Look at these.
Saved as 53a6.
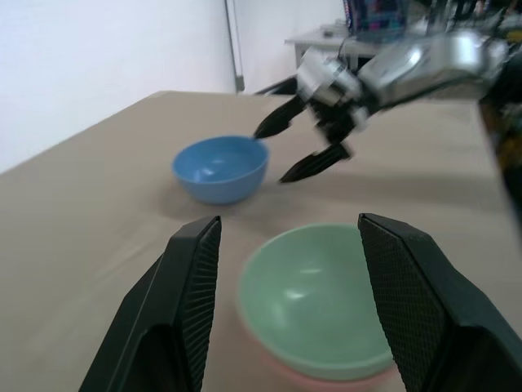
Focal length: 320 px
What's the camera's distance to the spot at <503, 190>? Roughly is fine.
It's 41 cm away.
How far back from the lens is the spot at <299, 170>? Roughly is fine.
It's roughly 39 cm from the lens.
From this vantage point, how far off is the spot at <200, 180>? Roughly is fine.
Estimated at 47 cm.
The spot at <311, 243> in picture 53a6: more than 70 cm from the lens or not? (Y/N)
N
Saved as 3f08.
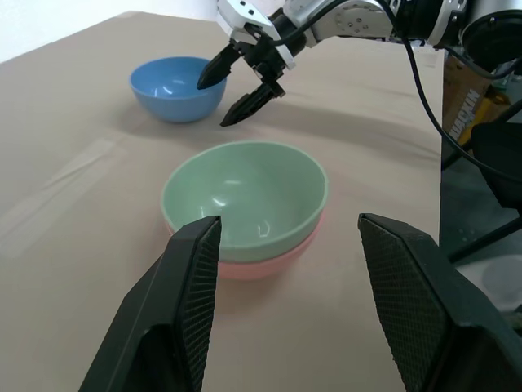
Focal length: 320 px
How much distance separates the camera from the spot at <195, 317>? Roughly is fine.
Looks like 7 cm.
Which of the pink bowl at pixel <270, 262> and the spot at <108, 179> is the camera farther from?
The farther one is the spot at <108, 179>.
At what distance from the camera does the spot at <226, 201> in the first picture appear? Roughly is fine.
The camera is 43 cm from the spot at <226, 201> in the first picture.
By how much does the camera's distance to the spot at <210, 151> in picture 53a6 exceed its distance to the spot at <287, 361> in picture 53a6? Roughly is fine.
30 cm, approximately.
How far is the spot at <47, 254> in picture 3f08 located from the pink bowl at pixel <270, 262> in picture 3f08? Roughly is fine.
About 22 cm apart.
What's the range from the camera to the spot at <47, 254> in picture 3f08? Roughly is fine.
About 30 cm from the camera.
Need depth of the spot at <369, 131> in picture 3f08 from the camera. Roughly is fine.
That's 42 cm.
